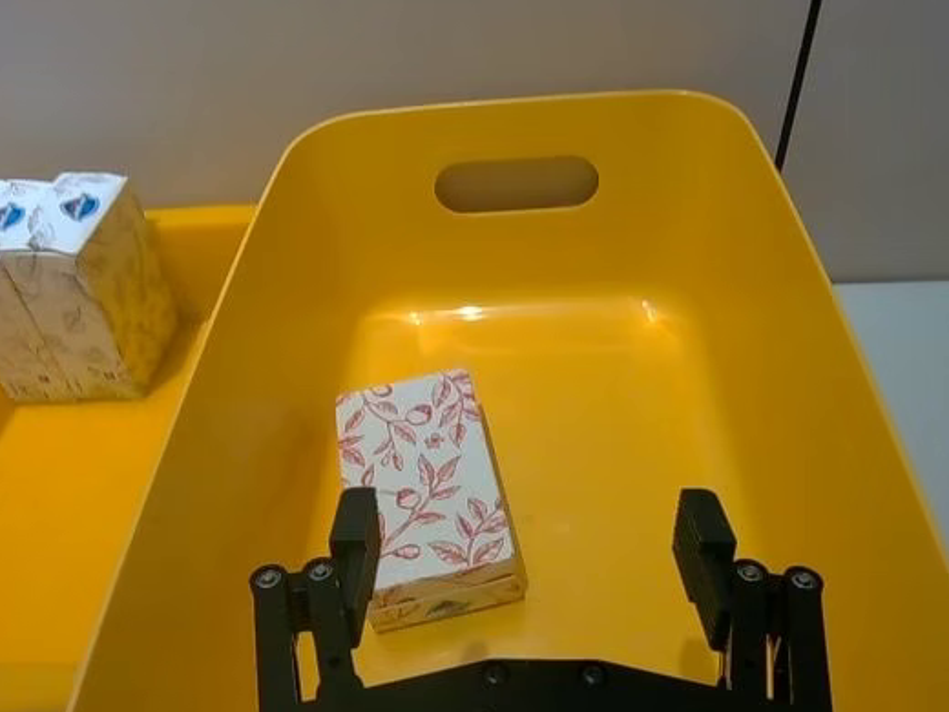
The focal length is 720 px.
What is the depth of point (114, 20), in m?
0.312
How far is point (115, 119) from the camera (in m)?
0.348
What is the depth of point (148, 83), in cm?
33.3
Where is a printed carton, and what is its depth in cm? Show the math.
Position in the image: (427, 493)
Opposite edges: (397, 382), (452, 615)
Apparent size = sqrt((452 - 397)^2 + (615 - 382)^2) = 239 px
Actual size: about 10.2 cm
Distance = focal length * actual size / apparent size = 720 * 10.2 / 239 = 30.7 cm
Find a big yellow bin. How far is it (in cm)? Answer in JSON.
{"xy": [920, 534], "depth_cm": 17.7}
